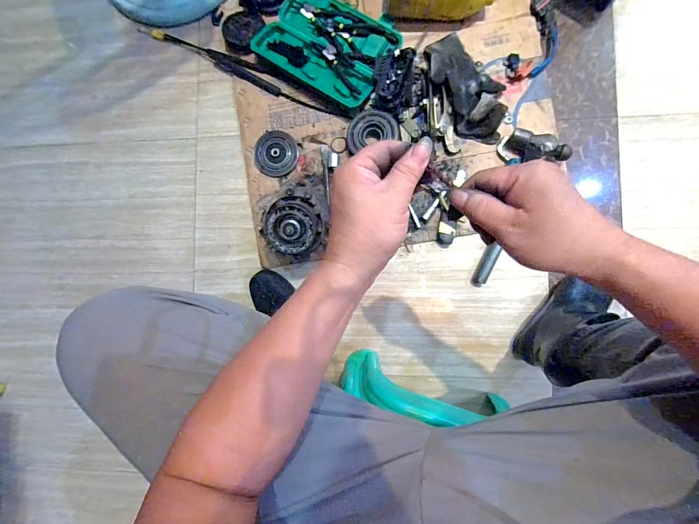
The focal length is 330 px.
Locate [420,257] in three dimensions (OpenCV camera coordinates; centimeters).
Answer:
(16.0, -1.1, 74.1)

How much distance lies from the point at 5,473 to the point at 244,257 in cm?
77.1

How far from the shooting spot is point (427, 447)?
0.370m

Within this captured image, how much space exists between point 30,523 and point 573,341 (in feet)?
4.049

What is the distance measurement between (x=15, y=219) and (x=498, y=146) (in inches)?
47.71

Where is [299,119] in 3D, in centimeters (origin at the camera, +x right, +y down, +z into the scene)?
(-11.7, -33.7, 78.4)

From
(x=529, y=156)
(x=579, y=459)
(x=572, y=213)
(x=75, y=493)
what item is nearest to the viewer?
(x=572, y=213)

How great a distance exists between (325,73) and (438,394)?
76.0 cm

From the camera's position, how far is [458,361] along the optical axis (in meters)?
0.726

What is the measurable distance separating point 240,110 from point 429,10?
0.481 meters

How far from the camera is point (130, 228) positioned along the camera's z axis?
85.5 cm

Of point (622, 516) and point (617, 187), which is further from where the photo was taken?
point (617, 187)

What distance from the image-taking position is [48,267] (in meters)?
0.859

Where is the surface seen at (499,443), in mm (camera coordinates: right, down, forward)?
(158, 191, 350)

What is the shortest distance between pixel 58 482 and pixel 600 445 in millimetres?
1088

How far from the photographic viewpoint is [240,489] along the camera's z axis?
0.253m

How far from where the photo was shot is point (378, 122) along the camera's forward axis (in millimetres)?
721

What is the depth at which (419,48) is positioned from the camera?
2.434ft

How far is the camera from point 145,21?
0.863 m

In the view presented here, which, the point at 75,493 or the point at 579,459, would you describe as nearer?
the point at 579,459

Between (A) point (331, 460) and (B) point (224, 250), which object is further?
(B) point (224, 250)

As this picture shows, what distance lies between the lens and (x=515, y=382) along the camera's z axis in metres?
0.705

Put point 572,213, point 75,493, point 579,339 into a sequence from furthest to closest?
point 75,493, point 579,339, point 572,213
